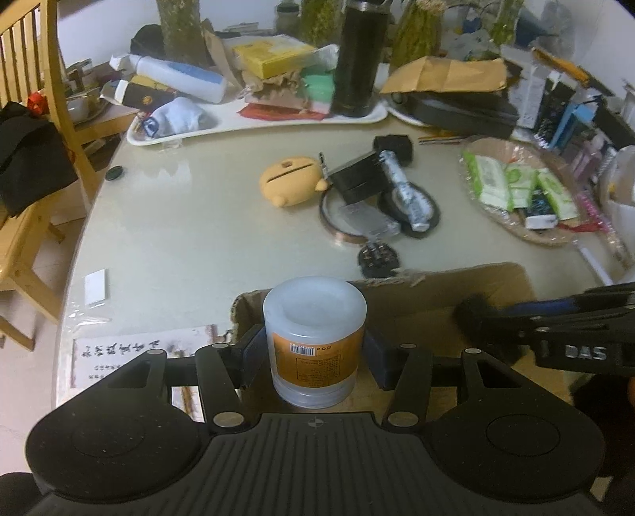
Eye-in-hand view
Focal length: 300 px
**I want to know how far the cardboard box at pixel (495,278) is from the camera. A rough figure will do. Reply in plain English.**
Roughly 23 centimetres.

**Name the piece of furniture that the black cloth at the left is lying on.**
a wooden chair

**Checking: how far is the spot at (422,221) from my camera right now? A rough figure will do. Reply in plain English.**
Estimated at 28 centimetres.

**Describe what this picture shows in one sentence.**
A black gripper is positioned around a white-lidded plastic tub with an orange label above an open cardboard box, on a cluttered pale table holding tape rolls, a yellow animal-shaped object and trays of assorted items.

**Given the spot at (496,61) and the spot at (115,329), return the one farther from the camera. Reply in plain English.**
I think the spot at (496,61).

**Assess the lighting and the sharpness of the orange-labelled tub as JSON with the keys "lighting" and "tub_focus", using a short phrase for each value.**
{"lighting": "bright enough to see clearly, with soft reflections on the table", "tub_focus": "reasonably sharp, but fine label text is hard to read"}

